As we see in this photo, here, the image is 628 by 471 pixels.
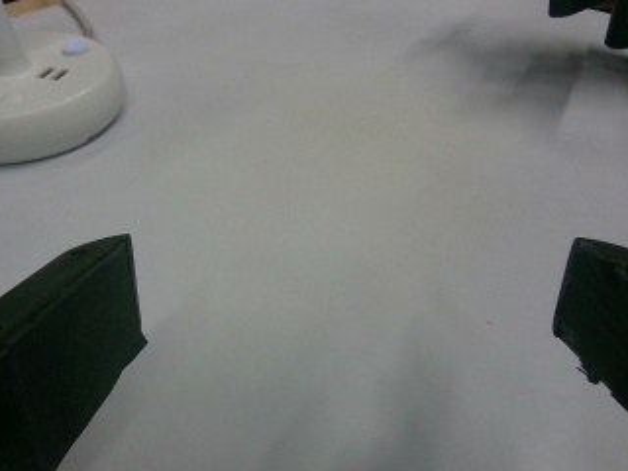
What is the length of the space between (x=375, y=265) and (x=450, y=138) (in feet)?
0.416

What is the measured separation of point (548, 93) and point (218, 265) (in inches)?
11.55

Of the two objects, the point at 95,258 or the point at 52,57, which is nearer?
the point at 95,258

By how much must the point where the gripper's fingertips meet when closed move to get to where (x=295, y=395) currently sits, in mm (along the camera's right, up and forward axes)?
(-14, -50, 38)

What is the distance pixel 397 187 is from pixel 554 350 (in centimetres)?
11.1

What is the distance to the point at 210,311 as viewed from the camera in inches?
6.83

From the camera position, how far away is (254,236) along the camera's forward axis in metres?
0.205

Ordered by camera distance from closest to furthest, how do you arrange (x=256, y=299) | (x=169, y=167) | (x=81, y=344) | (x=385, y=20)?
(x=81, y=344) → (x=256, y=299) → (x=169, y=167) → (x=385, y=20)

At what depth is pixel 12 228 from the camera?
0.196 m

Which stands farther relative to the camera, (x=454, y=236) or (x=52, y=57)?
(x=52, y=57)

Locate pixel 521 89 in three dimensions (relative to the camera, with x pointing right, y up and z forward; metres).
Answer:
(0.161, 0.114, 0.333)

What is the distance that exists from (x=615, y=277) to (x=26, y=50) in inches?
12.59

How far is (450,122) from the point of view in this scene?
0.292 m

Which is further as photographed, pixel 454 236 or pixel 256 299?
pixel 454 236

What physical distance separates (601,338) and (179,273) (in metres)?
0.155

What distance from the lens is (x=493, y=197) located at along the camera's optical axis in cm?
23.9

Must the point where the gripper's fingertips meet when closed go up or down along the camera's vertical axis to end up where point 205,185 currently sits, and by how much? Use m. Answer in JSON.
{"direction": "up", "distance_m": 0.034}

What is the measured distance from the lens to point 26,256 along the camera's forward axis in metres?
0.186

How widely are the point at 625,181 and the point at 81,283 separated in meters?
0.295

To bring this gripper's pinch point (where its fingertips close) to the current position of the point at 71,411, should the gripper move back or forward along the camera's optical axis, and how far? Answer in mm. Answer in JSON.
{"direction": "back", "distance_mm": 45}

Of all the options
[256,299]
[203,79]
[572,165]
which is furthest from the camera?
[203,79]

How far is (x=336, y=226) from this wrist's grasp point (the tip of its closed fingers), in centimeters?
10.1

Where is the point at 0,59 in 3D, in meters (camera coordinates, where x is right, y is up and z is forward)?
(-0.173, 0.097, 0.230)

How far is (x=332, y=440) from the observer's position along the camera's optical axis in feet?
0.466

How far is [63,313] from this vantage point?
0.219 feet

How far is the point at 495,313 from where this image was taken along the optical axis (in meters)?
0.184

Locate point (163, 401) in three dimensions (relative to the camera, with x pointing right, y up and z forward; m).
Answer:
(-0.052, -0.058, 0.146)
